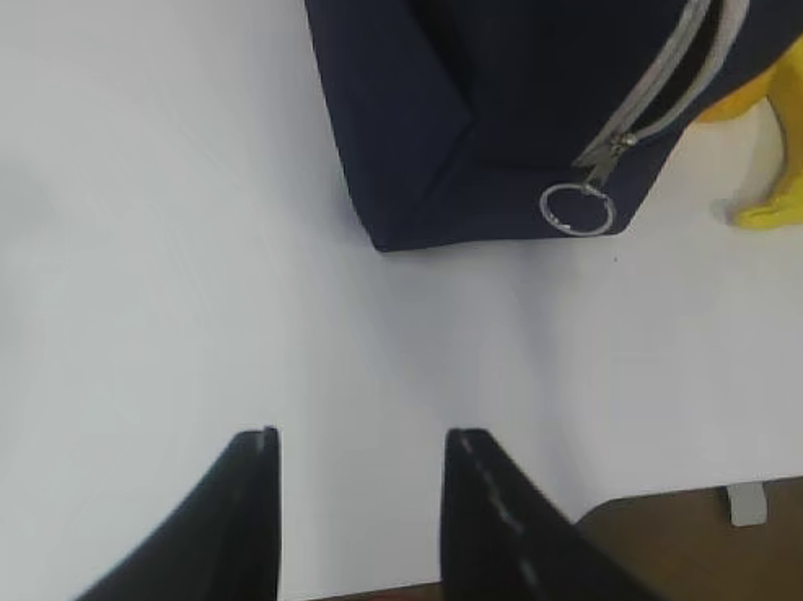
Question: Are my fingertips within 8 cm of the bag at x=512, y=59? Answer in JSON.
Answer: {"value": false}

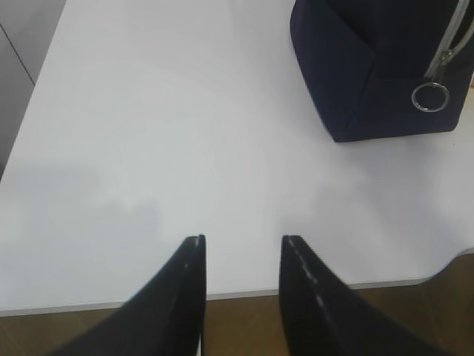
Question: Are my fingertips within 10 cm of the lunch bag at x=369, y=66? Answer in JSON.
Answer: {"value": false}

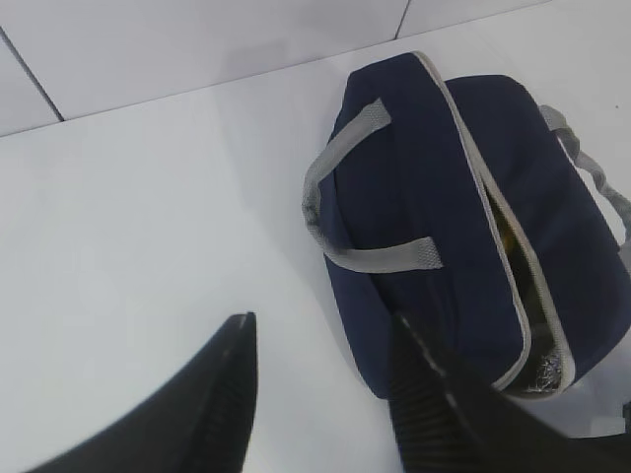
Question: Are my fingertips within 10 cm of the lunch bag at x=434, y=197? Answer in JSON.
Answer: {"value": false}

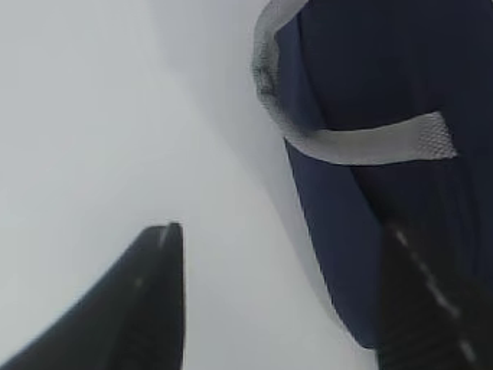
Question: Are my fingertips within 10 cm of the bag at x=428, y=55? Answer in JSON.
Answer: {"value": false}

